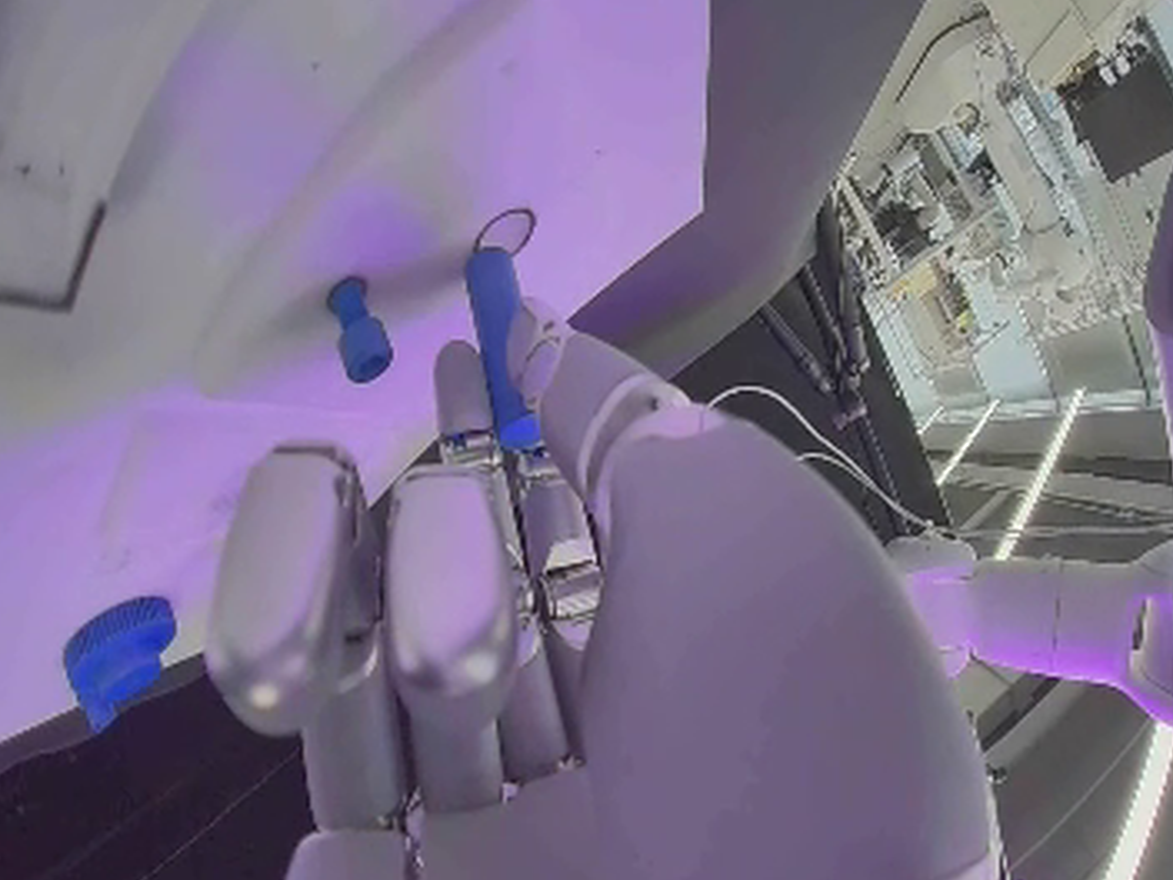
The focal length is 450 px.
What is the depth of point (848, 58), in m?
0.165
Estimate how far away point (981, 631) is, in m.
0.361
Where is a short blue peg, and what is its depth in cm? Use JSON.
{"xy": [358, 328], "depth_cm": 9.5}
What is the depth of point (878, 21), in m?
0.148
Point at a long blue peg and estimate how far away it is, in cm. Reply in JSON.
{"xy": [494, 345], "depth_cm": 12.5}
